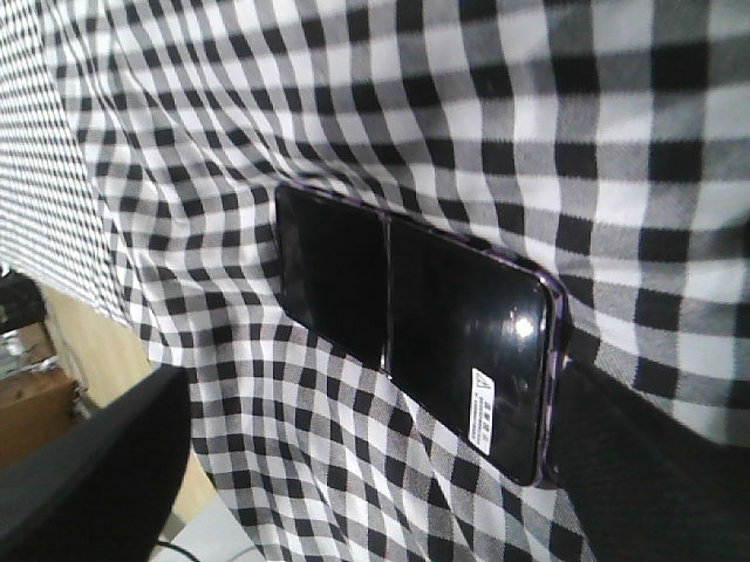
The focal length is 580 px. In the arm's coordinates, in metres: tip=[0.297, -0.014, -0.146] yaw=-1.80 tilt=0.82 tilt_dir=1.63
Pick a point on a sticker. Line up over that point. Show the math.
Sticker: at (482, 403)
Where the gripper would land: (568, 272)
Error right in the image ≈ -0.017 m
Error up in the image ≈ -0.063 m
Image right, in the arm's axes = (cos(yaw), sin(yaw)) = (cos(-1.80), sin(-1.80)) = (-0.227, -0.974)
Image up, in the arm's axes = (-sin(yaw), cos(yaw)) = (0.974, -0.227)
Move = error right × image right + error up × image up = -0.017 × (-0.227, -0.974) + (-0.063) × (0.974, -0.227) = (-0.058, 0.031) m
New position = tip + move = (0.297, -0.014) + (-0.058, 0.031) = (0.239, 0.017) m
Length of the move = √((-0.058)² + 0.031²) = 0.066 m
Lined up before moving (within 0.02 m)? 0.066 ≥ 0.02, so no
